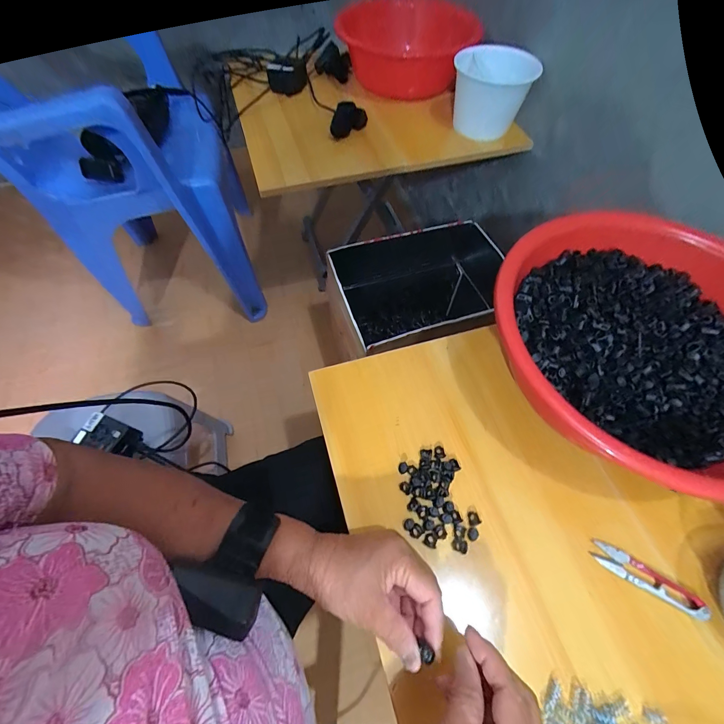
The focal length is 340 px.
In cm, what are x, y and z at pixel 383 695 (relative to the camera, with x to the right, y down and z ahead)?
(4.1, 61.6, 62.8)

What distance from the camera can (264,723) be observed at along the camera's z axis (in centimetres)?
22.7

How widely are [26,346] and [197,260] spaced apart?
689mm

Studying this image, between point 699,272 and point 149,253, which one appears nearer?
point 699,272

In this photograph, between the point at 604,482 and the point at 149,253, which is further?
the point at 149,253

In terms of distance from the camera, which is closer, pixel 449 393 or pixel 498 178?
pixel 449 393

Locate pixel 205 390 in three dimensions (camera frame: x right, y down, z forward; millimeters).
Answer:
(-453, 82, 986)

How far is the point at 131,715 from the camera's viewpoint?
0.516 feet

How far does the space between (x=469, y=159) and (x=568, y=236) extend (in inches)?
15.87

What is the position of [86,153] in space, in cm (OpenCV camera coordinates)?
(-59.6, -45.0, 73.4)

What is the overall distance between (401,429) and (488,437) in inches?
4.30

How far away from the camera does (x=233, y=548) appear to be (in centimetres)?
27.3

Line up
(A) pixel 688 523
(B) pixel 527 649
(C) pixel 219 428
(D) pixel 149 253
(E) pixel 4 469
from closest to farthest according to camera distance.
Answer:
(E) pixel 4 469
(B) pixel 527 649
(A) pixel 688 523
(C) pixel 219 428
(D) pixel 149 253

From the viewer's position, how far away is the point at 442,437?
0.41m

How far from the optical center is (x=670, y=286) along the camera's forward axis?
42.6 centimetres

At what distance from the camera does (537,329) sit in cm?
41.8

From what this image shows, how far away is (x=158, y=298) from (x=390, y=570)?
1138 millimetres

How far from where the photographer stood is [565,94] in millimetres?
666

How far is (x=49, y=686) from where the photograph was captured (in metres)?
0.14

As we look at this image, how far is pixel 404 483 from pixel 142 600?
0.835ft

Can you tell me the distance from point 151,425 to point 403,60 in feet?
3.04

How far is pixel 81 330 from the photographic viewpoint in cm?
112.5

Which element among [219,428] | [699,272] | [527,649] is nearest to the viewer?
[527,649]
